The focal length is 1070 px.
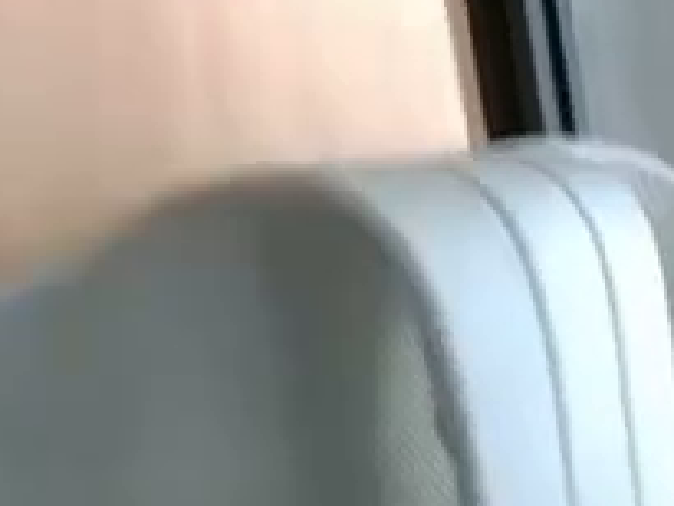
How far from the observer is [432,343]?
123mm

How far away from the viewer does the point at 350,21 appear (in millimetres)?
209

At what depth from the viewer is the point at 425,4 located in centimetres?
22.8

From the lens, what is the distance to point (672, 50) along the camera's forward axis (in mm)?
1955

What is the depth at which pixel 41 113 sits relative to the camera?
0.160 meters

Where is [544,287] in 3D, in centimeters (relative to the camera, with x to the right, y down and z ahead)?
(2.7, 0.4, 13.8)

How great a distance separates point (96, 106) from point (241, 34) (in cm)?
3.3

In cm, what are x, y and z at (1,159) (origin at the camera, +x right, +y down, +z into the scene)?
(-4.4, -1.2, 15.6)

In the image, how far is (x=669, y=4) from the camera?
6.435 feet

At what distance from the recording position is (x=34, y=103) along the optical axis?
16.0cm

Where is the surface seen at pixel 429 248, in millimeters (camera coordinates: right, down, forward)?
(11, 0, 125)

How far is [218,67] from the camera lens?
0.602ft

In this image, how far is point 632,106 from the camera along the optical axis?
1859 mm
